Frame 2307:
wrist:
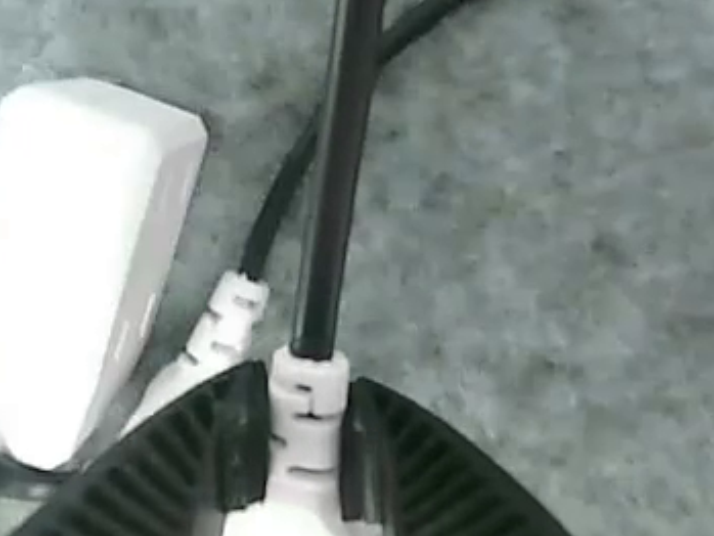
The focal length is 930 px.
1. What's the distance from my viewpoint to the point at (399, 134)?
0.137 meters
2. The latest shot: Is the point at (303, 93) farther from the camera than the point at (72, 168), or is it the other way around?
The point at (303, 93)
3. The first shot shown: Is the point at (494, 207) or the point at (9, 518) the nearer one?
The point at (494, 207)
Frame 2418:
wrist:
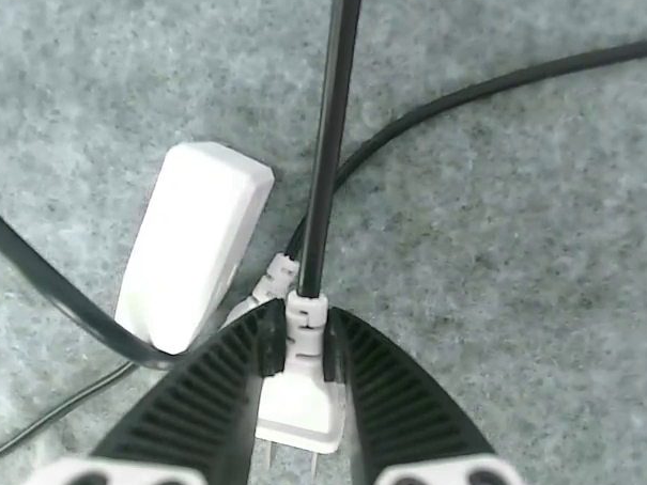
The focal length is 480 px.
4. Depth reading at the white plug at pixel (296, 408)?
0.126 meters
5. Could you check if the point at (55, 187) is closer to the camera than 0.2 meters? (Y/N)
Y
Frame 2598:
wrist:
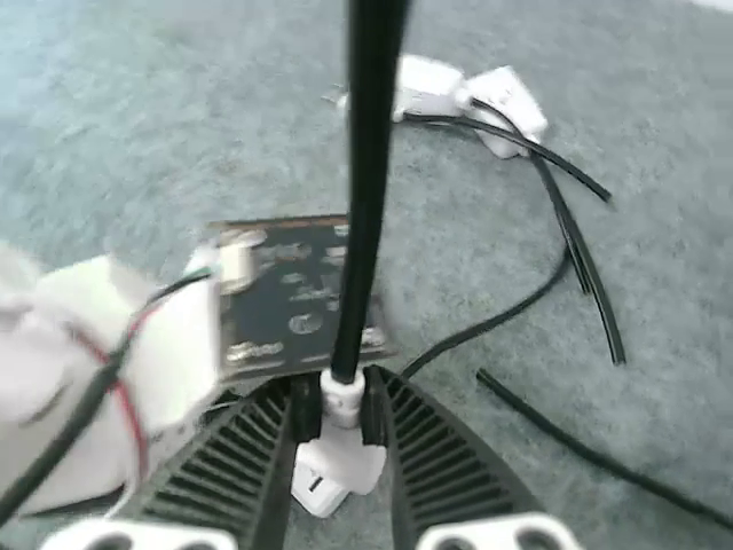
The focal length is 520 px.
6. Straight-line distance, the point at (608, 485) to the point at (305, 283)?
0.168 meters
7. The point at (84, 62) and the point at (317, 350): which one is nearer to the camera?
The point at (317, 350)
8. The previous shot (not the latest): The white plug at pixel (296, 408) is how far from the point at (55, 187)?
0.095 meters
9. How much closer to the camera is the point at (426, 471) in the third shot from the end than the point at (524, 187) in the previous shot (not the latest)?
0.021 meters
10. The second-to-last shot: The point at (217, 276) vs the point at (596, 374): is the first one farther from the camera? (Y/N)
N
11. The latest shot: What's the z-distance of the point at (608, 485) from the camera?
0.214 meters
